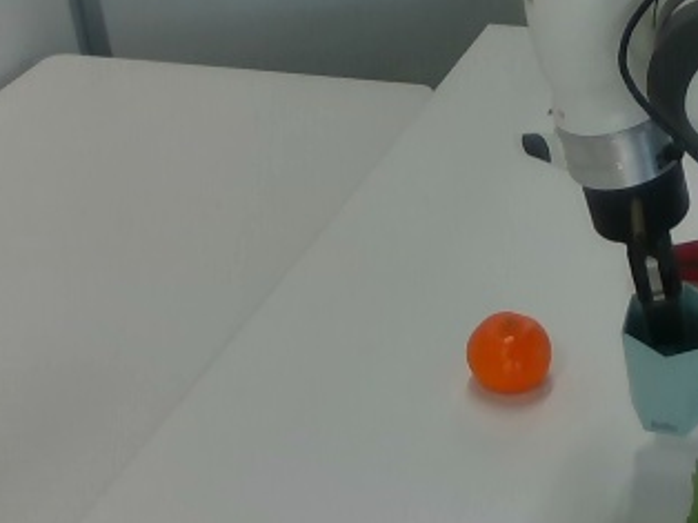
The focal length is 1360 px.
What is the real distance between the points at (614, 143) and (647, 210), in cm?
6.7
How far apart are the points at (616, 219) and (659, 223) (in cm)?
3.1
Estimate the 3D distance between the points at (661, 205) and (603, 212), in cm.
4.2
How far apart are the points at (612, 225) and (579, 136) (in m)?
0.082
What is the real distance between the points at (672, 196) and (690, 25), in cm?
19.3
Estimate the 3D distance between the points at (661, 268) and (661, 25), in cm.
20.6
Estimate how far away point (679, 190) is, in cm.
98.3
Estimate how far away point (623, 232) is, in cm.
99.3
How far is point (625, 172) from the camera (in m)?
0.949
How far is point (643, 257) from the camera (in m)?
1.003
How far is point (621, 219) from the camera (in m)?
0.985
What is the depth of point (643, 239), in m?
0.993
